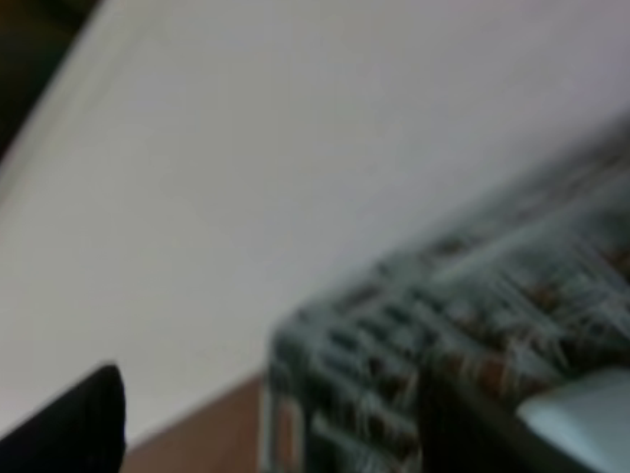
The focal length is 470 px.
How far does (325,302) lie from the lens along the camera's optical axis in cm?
44.7

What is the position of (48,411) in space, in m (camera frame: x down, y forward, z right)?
(0.026, 0.066, -0.040)

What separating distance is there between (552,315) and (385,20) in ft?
0.79

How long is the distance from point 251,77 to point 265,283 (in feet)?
0.74

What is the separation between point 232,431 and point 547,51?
51.7 cm

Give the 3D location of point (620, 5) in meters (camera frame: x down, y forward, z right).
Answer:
(-0.151, 0.327, 0.198)

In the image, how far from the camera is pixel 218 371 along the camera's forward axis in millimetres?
604

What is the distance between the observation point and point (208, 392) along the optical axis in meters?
0.64

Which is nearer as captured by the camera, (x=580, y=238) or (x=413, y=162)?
(x=580, y=238)

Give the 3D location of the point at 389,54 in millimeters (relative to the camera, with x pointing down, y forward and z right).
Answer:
(-130, 338, 52)

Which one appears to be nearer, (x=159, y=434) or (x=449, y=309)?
(x=449, y=309)

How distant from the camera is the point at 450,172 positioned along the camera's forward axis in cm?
40.9

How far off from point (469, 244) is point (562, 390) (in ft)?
0.38

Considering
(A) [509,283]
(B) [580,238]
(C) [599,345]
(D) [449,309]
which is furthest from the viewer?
(D) [449,309]

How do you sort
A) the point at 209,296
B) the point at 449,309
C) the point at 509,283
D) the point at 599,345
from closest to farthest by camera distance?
the point at 599,345
the point at 509,283
the point at 449,309
the point at 209,296

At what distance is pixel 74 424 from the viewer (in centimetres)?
6.5

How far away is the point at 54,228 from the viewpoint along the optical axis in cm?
42.5

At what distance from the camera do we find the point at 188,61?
32.9 centimetres

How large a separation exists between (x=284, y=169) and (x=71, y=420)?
0.34m

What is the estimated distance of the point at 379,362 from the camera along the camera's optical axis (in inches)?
17.62

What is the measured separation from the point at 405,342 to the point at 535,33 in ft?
0.87

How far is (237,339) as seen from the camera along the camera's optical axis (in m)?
0.56

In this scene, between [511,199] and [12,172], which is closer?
[511,199]
